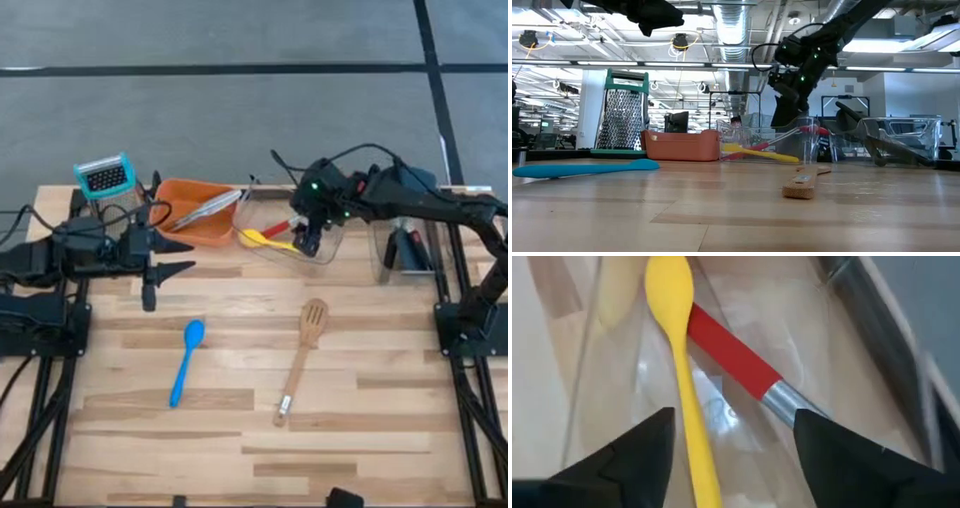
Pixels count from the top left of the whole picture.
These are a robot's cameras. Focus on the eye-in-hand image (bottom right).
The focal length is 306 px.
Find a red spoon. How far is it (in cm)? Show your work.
Position in the image: (730, 358)
Opposite edges: (740, 383), (762, 359)
Apparent size = √((762 − 740)² + (383 − 359)²) = 33 px
Physical size ≈ 2.0 cm
Distance from the camera = focal length × physical size / apparent size = 306 × 2.0 / 33 = 18.5 cm
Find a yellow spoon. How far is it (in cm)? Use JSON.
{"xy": [680, 377], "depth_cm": 20.5}
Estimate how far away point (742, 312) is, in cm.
24.2
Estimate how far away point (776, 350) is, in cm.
23.6
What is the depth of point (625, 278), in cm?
24.5
